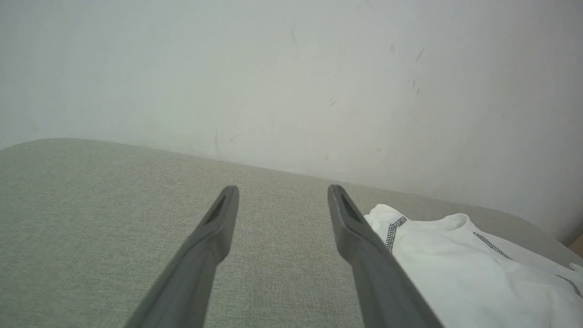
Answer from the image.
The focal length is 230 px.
Would you say pixel [163, 66] lies more than 350mm from where the camera is? (Y/N)
Y
whether pixel [478, 120] is farther from the viewer than pixel [147, 185]
(Y/N)
Y
Tell me which of pixel [342, 289] and pixel [258, 318] is more distant from the lens.
pixel [342, 289]
How far is pixel [135, 168] from where the picture was taken? Roughly is fine.
about 313mm
Find the distance between pixel [116, 56] and the camera. Roughly is fine.
about 427mm
